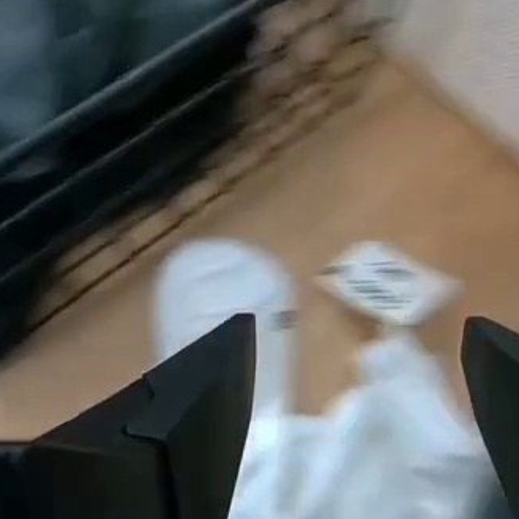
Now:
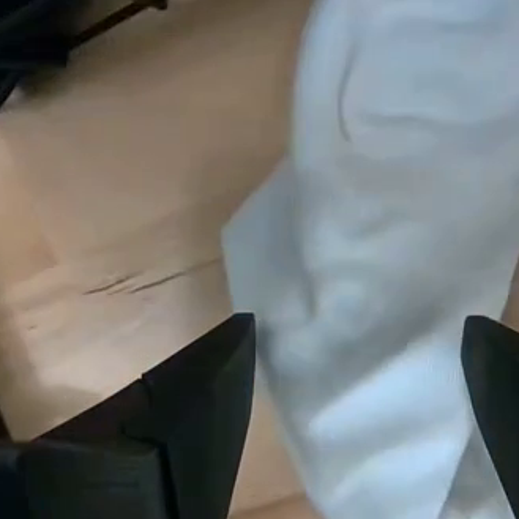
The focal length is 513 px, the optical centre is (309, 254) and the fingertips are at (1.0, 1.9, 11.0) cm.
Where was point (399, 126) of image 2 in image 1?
[214, 317]
